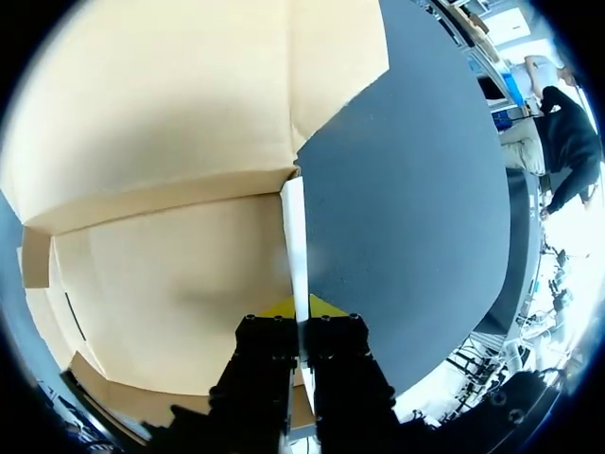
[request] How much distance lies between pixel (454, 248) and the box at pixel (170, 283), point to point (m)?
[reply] I get 0.236 metres.
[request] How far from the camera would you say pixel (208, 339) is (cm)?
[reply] It's 9.8 centimetres away.
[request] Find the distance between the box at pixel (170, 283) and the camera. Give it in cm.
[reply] The camera is 9.1 centimetres from the box at pixel (170, 283).
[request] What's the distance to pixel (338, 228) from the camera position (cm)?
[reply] 11.9 centimetres, roughly.
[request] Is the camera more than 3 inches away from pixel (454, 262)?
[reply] Yes.
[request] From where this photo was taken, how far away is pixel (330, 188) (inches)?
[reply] It's roughly 4.6 inches from the lens.
